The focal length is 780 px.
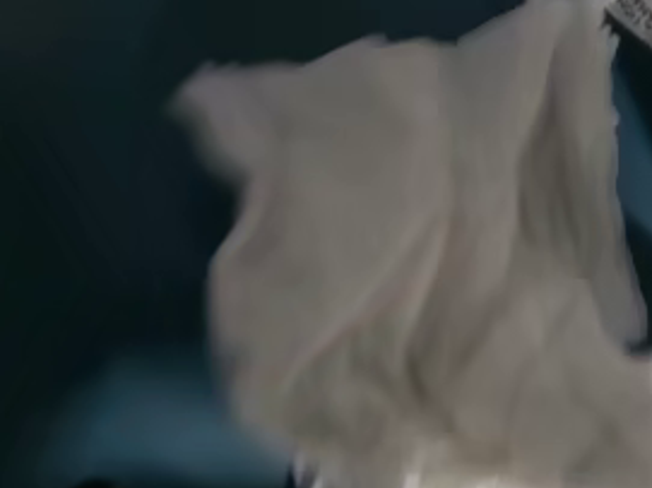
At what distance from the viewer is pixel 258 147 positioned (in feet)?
0.366

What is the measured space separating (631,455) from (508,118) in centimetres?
5.0

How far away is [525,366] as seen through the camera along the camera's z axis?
0.345ft

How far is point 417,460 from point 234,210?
0.153ft

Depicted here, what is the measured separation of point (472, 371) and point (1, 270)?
7.1cm

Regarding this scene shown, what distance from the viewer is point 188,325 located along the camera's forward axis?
4.87 inches

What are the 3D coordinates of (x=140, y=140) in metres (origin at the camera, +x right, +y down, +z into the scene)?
(-0.027, -0.015, 0.123)

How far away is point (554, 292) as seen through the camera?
0.352 ft

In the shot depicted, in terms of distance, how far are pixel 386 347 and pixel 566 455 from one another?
0.095 ft

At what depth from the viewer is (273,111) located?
113mm

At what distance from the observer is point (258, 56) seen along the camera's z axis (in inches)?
4.84

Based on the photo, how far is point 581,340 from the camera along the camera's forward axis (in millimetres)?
106

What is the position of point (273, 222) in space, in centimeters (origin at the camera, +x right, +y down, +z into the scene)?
(-0.7, -0.3, 10.8)

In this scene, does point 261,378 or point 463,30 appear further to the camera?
point 463,30

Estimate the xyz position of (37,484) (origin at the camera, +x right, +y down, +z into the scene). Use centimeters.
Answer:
(-4.2, 3.6, 12.4)

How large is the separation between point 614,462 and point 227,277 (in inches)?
2.31

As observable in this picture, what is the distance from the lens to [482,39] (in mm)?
113

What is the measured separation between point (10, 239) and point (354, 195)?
0.172ft

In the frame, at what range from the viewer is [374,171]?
0.107 metres
